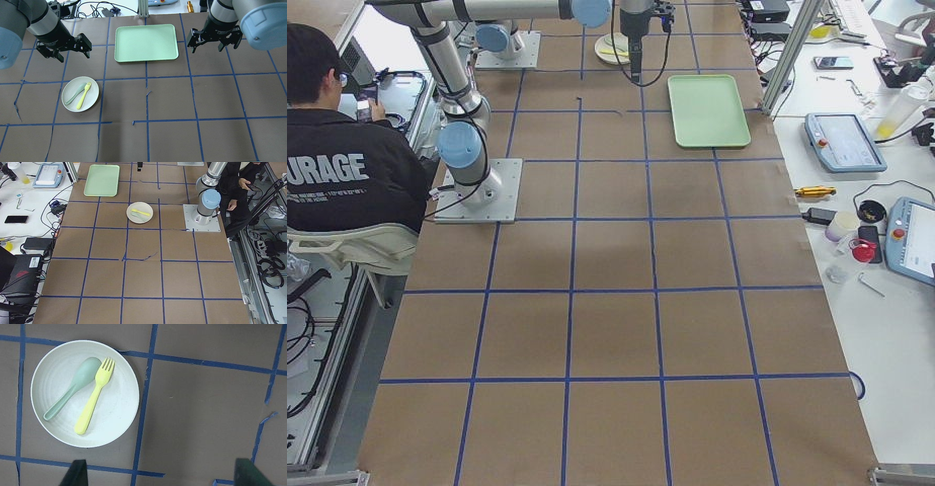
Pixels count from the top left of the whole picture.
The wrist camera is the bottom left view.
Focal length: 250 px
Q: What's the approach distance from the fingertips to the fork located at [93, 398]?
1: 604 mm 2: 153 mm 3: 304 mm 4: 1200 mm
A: 3
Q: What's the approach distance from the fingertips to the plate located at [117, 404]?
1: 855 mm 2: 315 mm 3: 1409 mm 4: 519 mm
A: 2
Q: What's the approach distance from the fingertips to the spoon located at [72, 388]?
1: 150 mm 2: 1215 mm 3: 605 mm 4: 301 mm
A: 4
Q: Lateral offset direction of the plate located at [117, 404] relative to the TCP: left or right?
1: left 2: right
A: 1
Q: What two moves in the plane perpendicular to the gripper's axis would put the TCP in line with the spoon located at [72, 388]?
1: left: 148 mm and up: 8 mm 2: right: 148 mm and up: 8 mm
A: 1
